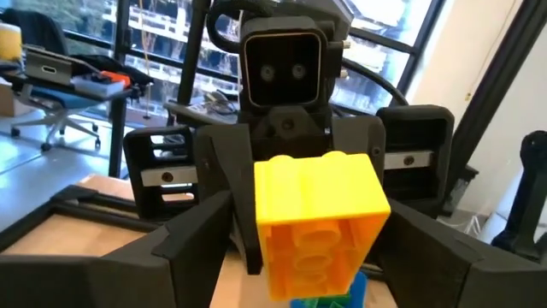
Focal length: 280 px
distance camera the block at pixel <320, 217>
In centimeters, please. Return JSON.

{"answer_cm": 7}

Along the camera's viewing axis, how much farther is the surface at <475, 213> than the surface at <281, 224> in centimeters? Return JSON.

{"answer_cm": 306}

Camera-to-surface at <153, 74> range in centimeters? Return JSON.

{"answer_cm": 310}

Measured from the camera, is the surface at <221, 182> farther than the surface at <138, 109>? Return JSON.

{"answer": false}

